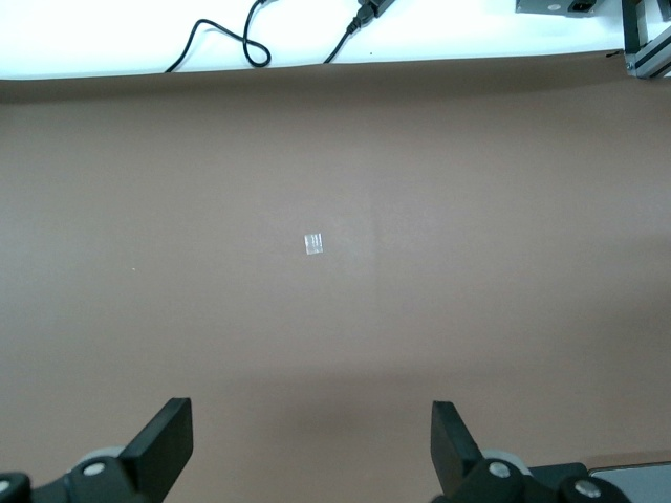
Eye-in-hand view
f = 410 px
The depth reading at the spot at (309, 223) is 0.62 m.
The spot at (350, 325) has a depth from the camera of 0.60 m.
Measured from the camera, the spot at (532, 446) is 0.58 m away.
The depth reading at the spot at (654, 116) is 0.61 m.
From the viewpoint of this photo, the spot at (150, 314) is 0.62 m away.
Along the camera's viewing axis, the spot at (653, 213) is 0.60 m out.
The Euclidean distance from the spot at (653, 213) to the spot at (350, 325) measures 0.48 m.
